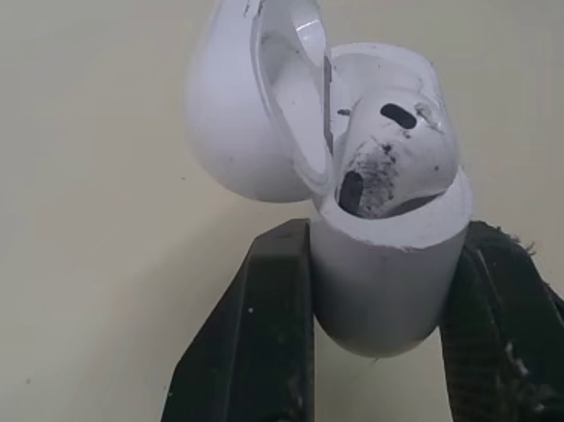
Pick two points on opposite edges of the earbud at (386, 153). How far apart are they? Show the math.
True size ≈ 1.5 cm
Opposite edges: (342, 151), (458, 157)
Size in pixels = √((458 - 342)² + (157 - 151)²) = 116 px
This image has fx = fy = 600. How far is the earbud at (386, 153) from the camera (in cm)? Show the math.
Depth = focal length × true size / size in pixels = 600 × 1.5 / 116 = 7.8 cm
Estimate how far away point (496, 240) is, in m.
0.08
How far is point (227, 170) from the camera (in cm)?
7.2
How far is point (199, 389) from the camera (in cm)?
6.4
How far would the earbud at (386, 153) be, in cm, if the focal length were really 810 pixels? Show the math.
Depth = focal length × true size / size in pixels = 810 × 1.5 / 116 = 10.5 cm
